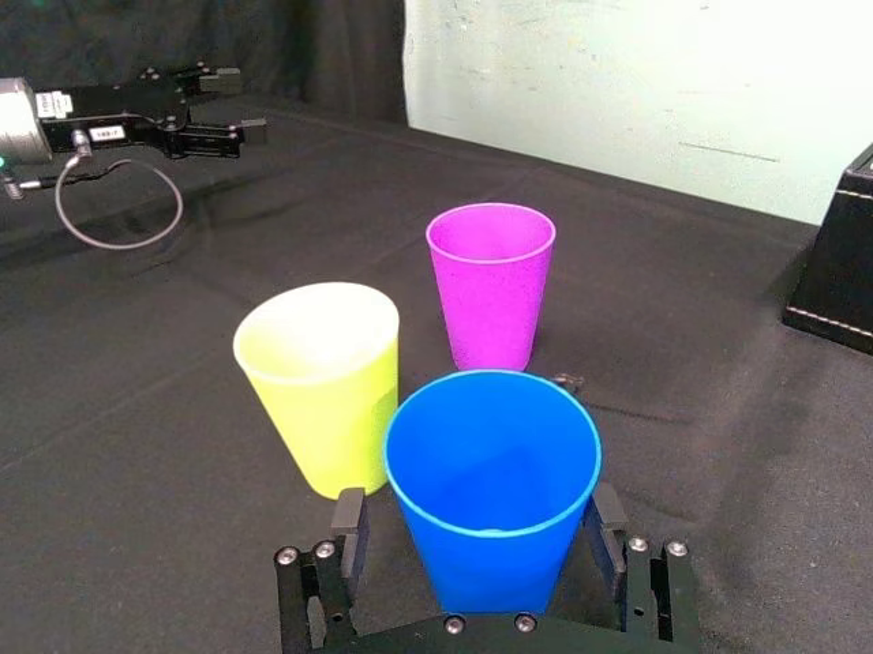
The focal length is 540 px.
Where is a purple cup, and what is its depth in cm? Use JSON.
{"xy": [493, 245], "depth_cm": 30.2}
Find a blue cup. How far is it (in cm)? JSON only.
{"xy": [493, 450], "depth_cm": 19.8}
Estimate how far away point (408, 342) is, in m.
0.329
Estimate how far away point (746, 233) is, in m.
0.412
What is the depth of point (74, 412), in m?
0.296
